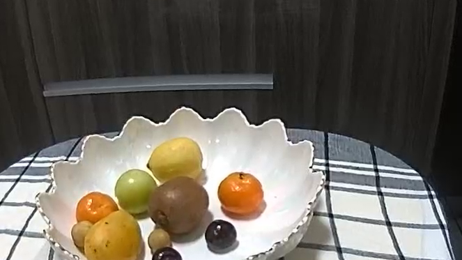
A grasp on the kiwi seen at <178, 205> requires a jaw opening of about 5.6 cm.
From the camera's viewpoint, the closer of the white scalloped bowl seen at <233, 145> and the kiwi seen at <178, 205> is the kiwi.
